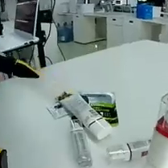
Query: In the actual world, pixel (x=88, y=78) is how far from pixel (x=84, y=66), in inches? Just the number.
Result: 5.1
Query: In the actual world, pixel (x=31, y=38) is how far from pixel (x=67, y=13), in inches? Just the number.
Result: 140.3
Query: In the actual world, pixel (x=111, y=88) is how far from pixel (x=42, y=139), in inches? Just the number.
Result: 11.4
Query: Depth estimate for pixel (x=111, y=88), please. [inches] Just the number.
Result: 21.9
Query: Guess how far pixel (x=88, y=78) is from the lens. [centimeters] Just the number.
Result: 64.1
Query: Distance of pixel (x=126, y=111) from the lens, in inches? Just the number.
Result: 17.4
